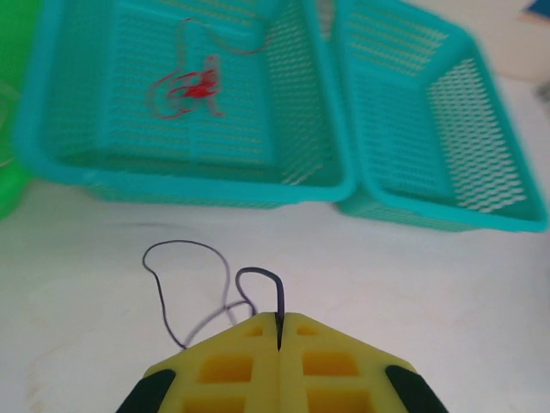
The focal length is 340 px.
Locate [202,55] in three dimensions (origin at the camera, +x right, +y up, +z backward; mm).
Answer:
(-95, 196, -438)

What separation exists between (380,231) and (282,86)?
0.219 meters

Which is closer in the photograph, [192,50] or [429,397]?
[429,397]

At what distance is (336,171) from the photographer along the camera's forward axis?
315mm

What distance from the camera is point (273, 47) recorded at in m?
0.450

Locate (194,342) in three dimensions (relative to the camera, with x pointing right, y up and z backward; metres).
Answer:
(-0.071, -0.120, -0.297)

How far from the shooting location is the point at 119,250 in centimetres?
30.7

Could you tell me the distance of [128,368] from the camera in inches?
10.69

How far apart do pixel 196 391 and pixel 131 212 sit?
0.296m

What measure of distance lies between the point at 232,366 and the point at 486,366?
44.3cm

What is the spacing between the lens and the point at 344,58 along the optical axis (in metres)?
0.379

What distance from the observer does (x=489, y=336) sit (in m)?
0.416

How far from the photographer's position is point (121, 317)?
0.285 meters

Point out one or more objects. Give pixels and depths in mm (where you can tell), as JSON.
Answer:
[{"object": "teal plastic lattice basket", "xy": [172, 185], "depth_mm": 239}, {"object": "thin red wire", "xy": [193, 86]}, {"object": "pale matt table", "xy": [412, 284], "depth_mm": 409}]

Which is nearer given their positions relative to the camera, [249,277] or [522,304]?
[249,277]

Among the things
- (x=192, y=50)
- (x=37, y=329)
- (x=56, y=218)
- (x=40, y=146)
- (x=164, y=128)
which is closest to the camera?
(x=40, y=146)

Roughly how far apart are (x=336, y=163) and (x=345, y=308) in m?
0.159

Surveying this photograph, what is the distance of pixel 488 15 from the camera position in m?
0.590
